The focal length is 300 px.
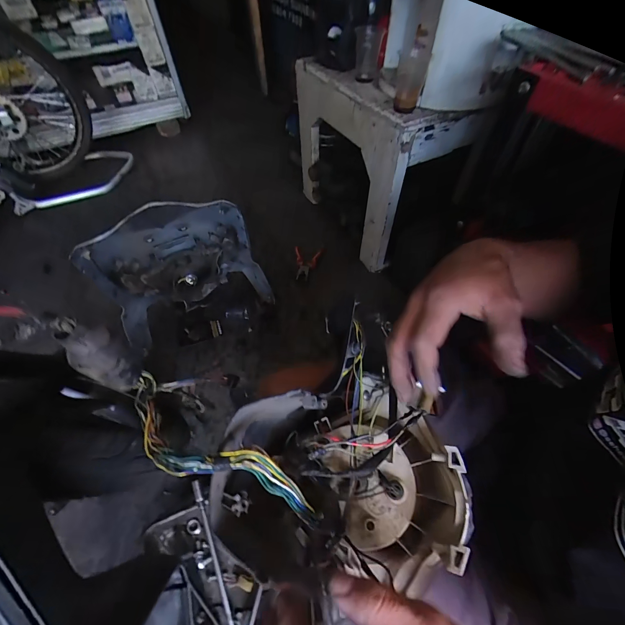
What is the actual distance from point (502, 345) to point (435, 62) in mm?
611

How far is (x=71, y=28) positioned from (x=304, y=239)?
3.982ft

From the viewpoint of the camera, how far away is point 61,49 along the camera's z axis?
3.832ft

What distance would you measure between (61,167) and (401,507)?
5.410 ft

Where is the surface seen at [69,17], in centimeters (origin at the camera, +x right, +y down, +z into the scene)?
(-89.9, -109.2, 111.8)

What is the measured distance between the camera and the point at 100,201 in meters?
1.159

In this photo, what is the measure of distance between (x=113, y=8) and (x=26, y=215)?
2.708ft

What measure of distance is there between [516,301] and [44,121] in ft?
5.231

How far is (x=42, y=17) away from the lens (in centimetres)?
105.9

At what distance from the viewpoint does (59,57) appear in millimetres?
1148

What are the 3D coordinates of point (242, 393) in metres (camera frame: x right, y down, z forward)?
(-0.170, 0.198, 0.738)

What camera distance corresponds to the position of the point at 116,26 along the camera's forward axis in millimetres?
1173

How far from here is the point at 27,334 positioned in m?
0.211

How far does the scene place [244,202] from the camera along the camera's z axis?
1313 millimetres

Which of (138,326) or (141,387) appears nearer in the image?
(141,387)

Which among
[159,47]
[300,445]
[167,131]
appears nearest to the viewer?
[300,445]

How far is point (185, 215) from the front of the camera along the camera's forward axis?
2.034 feet

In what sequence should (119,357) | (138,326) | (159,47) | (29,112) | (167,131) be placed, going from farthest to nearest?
(167,131) → (159,47) → (29,112) → (138,326) → (119,357)

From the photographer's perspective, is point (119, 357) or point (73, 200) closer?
point (119, 357)

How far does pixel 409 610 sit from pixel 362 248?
0.819 metres

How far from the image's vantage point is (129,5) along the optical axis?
1172 millimetres

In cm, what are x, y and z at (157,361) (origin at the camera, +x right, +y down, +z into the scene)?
(-37.7, 11.8, 73.3)

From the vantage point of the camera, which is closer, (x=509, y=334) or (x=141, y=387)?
(x=509, y=334)
